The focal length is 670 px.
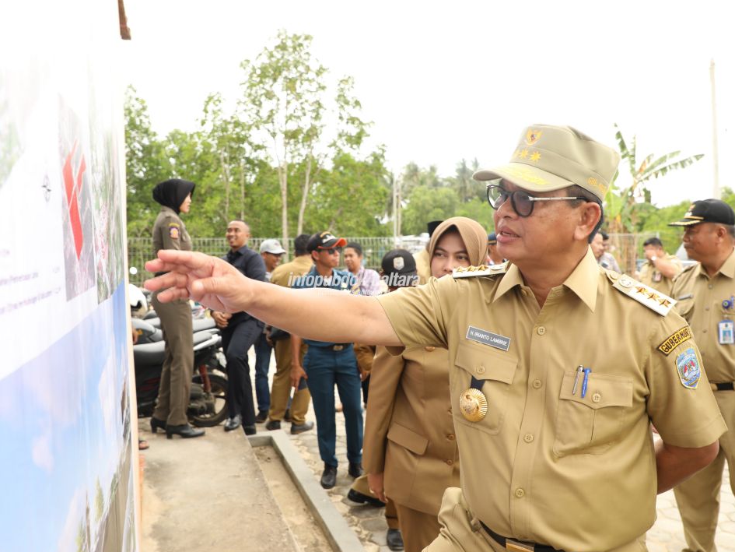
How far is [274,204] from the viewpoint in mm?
24641

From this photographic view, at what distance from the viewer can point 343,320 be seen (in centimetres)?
215

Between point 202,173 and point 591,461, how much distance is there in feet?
78.1

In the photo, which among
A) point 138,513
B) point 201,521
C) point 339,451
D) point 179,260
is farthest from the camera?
point 339,451

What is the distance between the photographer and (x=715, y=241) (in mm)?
3973

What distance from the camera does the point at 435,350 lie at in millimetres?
3040

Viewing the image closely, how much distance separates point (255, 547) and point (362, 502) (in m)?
1.41

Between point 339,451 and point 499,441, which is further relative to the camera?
point 339,451

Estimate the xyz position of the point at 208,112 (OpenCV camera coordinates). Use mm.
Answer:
(-5498, -5624, 23087)

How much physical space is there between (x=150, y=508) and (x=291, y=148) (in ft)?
68.0

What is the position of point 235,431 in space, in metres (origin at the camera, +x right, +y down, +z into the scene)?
(-1.20, 1.41, 6.05)

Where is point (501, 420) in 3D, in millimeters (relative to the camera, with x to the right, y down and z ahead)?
(409, 444, 2062)

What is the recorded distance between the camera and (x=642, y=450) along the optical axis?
2.07m

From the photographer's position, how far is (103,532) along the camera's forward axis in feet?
4.92

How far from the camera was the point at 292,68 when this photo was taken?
23088mm

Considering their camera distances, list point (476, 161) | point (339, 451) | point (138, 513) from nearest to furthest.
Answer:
point (138, 513) → point (339, 451) → point (476, 161)

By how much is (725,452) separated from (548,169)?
2.57 metres

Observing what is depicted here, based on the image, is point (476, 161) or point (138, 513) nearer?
point (138, 513)

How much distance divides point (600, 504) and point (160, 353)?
478cm

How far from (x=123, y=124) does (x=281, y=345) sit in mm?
4176

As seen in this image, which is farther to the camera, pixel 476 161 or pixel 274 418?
pixel 476 161

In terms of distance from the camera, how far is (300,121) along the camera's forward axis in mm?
23571

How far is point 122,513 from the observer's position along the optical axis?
6.55 feet
